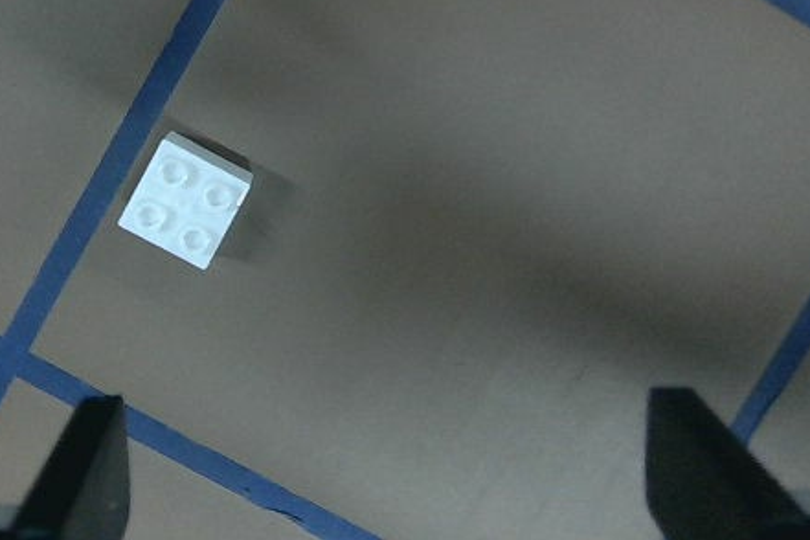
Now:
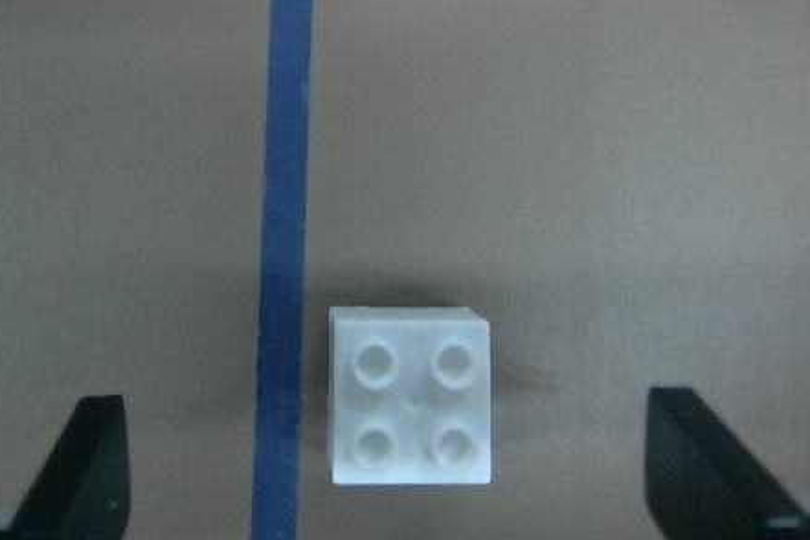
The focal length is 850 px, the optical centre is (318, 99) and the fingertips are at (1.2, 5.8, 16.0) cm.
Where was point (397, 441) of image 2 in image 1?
[163, 221]
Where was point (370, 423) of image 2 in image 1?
[153, 203]
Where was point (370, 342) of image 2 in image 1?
[176, 162]
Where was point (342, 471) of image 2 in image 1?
[125, 220]
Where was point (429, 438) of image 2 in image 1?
[181, 228]
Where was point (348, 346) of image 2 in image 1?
[163, 157]
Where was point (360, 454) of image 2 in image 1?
[138, 217]
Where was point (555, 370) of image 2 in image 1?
[281, 231]
